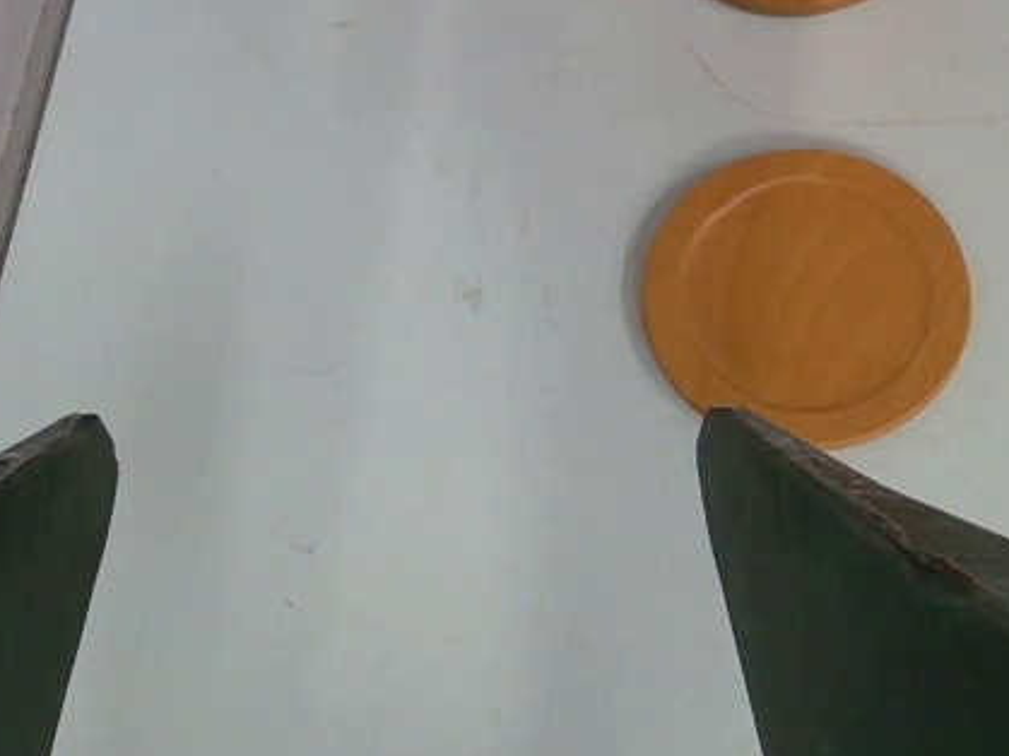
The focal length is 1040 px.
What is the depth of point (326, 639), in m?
0.306
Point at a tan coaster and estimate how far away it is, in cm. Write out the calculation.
Pixel: (805, 261)
Edge pixels: (653, 244), (963, 341)
Span in the image = √((963 − 653)² + (341 − 244)²) = 325 px
Actual span ≈ 8.9 cm
Distance = focal length × actual span / span in the image = 1040 × 8.9 / 325 = 28.5 cm
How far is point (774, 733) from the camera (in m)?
0.120
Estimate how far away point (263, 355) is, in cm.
33.6
